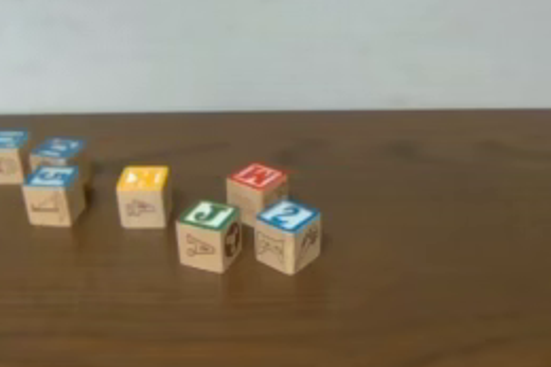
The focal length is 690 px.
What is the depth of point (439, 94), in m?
0.62
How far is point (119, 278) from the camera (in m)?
0.41
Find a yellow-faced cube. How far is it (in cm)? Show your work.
Pixel: (143, 185)
Opposite edges: (144, 166), (144, 228)
Size in the image = 228 - 166 = 62 px
Physical size: about 4.1 cm
Depth = focal length * physical size / size in the image = 690 * 4.1 / 62 = 45.6 cm
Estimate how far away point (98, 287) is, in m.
0.40
